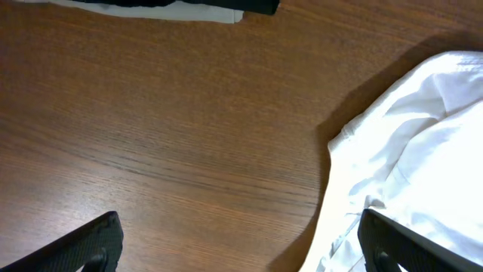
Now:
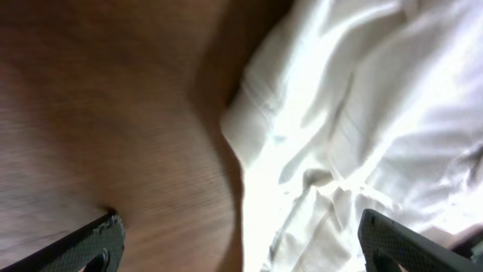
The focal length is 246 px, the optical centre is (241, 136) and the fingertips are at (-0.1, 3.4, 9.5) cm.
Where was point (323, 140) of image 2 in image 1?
[382, 179]
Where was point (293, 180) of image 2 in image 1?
[358, 196]
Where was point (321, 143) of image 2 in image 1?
[381, 180]
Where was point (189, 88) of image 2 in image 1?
[317, 129]
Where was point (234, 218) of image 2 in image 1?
[316, 207]
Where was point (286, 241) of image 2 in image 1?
[343, 246]
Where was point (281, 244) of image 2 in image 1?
[339, 247]
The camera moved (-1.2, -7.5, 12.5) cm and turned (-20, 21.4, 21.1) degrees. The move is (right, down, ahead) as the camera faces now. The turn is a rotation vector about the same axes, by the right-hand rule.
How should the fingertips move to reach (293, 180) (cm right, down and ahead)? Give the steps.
In image 1: (358, 196)
Lens distortion: small
Corrected for the turn = (358, 196) rotated by (20, -21.4, -21.1) degrees = (256, 83)
Parallax in y = 83 - 180 = -97 px
Pixels from centre = 83 - 136 = -53 px
Depth = (focal length * move down - pixels from centre * move ahead) / parallax = (246 * (-7.5) - (-53) * 12.5) / (-97) = (-1845 - (-662.5)) / (-97) = -1182.5 / (-97) = 12.2 cm
Right of the camera = (x - centre x) * depth / focal length = (293 - 241) * 12.2 / 246 = 2.6 cm
Down from the camera = (y - centre y) * depth / focal length = (180 - 136) * 12.2 / 246 = 2.2 cm
From the fingertips = (right, down, depth) - fingertips = (2.6, 2.2, 12.2) - (-0.1, 3.4, 9.5) = (2.7, -1.2, 2.7) cm
Between the fingers? no
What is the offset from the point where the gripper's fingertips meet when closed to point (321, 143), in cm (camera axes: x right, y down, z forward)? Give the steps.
In image 1: (381, 180)
Lens distortion: small
Corrected for the turn = (381, 180) rotated by (20, -21.4, -21.1) degrees = (270, 62)
Parallax in y = 62 - 143 = -81 px
Pixels from centre = 62 - 136 = -74 px
Depth = (focal length * move down - pixels from centre * move ahead) / parallax = (246 * (-7.5) - (-74) * 12.5) / (-81) = (-1845 - (-925)) / (-81) = -920 / (-81) = 11.4 cm
Right of the camera = (x - centre x) * depth / focal length = (321 - 241) * 11.4 / 246 = 3.7 cm
Down from the camera = (y - centre y) * depth / focal length = (143 - 136) * 11.4 / 246 = 0.3 cm
From the fingertips = (right, down, depth) - fingertips = (3.7, 0.3, 11.4) - (-0.1, 3.4, 9.5) = (3.8, -3.1, 1.9) cm
Between the fingers? no
